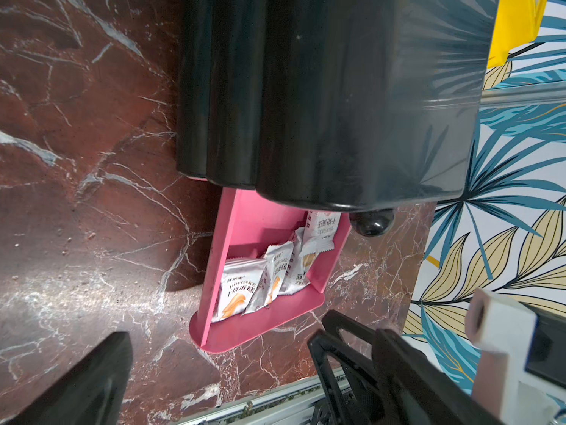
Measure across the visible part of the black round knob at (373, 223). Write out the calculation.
Physical size ~ 2.8 cm
Edge pixels: (352, 226), (393, 221)
Apparent size = sqrt((393 - 352)**2 + (226 - 221)**2) = 41 px
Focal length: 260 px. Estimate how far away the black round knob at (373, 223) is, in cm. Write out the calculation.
Distance = focal length * physical size / apparent size = 260 * 2.8 / 41 = 17.8 cm
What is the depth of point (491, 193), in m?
0.675
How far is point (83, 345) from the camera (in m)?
0.223
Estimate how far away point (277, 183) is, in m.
0.122
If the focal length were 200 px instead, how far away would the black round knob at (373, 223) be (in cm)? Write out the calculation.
Distance = focal length * physical size / apparent size = 200 * 2.8 / 41 = 13.7 cm
